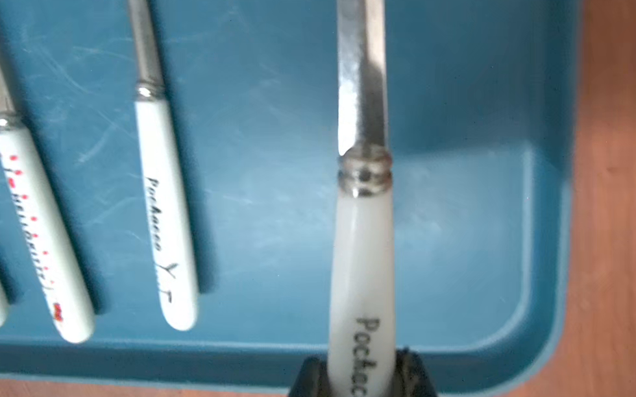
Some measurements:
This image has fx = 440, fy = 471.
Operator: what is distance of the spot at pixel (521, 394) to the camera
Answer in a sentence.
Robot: The depth of the spot at pixel (521, 394) is 0.17 m.
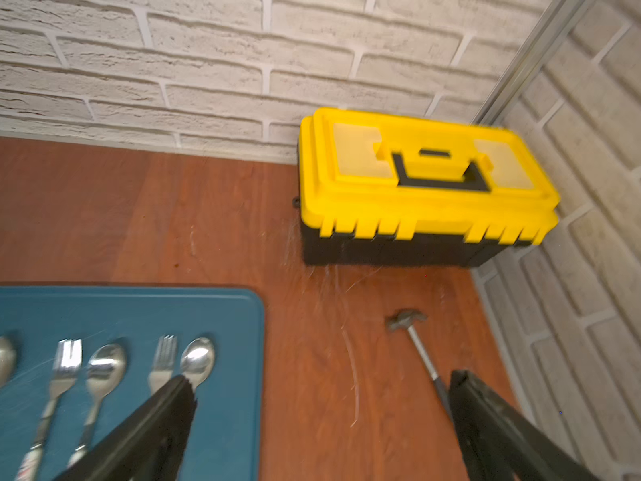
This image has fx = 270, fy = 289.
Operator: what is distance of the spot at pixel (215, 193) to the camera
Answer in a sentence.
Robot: The depth of the spot at pixel (215, 193) is 0.50 m.
